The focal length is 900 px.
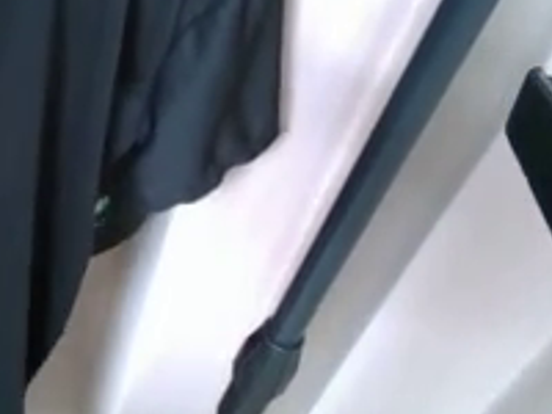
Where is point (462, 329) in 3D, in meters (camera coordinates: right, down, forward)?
(0.141, 0.095, 0.743)

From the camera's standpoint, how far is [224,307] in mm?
873

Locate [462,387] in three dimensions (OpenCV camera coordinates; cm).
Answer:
(15.0, 14.9, 79.1)

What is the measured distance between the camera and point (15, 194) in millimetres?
611

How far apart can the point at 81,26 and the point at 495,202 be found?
0.978 feet

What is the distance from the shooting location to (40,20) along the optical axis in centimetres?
53.1

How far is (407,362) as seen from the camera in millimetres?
777

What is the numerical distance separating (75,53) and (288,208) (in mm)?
266

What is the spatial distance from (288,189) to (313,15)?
0.567 feet

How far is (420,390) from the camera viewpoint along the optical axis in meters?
0.809

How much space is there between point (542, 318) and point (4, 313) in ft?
1.328

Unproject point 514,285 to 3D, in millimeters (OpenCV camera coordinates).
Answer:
(170, 56, 698)

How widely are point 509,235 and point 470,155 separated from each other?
8.2 centimetres

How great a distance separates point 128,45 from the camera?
1.933ft

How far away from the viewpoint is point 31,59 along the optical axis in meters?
0.547

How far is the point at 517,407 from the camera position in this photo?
30.20 inches

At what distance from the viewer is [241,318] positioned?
0.882 metres
